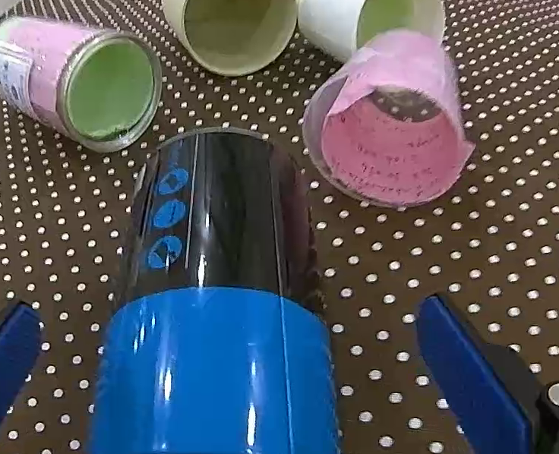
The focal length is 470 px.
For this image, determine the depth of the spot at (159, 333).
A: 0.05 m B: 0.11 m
B: 0.11 m
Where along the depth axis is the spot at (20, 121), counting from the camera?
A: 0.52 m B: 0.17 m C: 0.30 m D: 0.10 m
C: 0.30 m
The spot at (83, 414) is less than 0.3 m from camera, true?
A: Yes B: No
A: Yes
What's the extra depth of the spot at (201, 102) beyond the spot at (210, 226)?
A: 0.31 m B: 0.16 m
B: 0.16 m
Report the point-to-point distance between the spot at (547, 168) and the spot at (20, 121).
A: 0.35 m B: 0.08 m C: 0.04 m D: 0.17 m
A: 0.35 m
